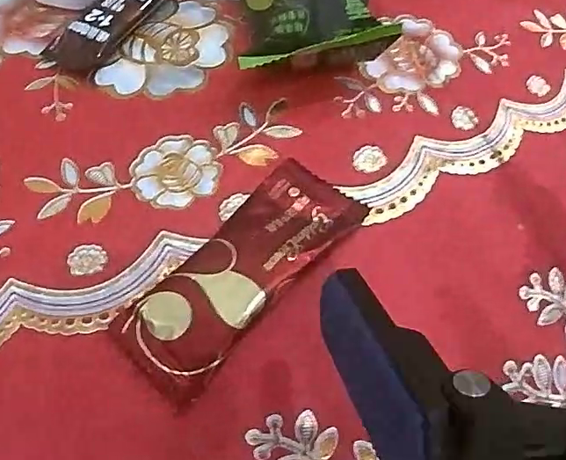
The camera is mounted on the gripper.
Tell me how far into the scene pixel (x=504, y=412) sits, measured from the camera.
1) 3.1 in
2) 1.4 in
1)

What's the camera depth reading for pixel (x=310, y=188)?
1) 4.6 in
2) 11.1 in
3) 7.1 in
3)

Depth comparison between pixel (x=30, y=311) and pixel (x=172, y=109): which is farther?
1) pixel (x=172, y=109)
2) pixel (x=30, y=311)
1)

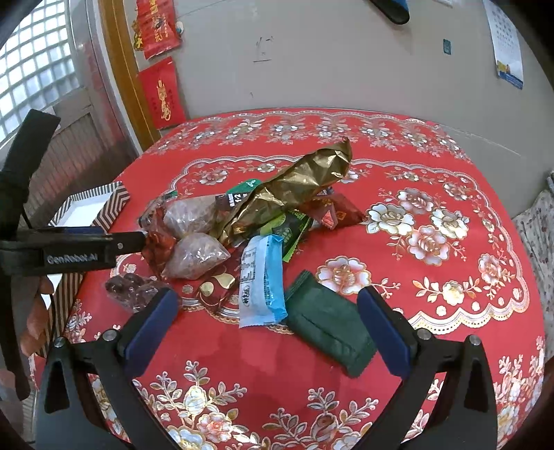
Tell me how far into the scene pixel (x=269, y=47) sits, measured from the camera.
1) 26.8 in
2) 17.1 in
2)

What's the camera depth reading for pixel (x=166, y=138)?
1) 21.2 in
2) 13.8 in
1)

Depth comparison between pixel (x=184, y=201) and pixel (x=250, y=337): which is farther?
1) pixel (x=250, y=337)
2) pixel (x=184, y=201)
2)

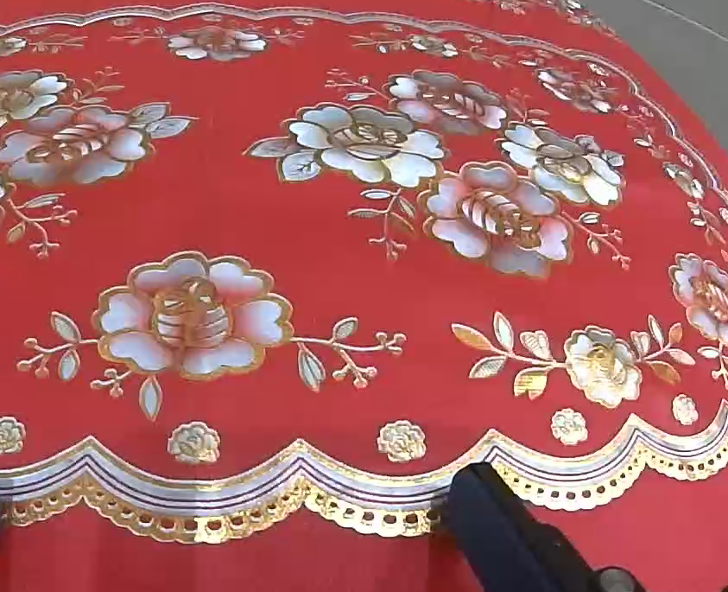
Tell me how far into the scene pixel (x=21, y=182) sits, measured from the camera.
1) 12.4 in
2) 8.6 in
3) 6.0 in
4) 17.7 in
3)

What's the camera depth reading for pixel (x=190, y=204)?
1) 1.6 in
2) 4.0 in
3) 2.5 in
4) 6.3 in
4)

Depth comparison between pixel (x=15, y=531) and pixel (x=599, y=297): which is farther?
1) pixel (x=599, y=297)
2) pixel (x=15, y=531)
1)

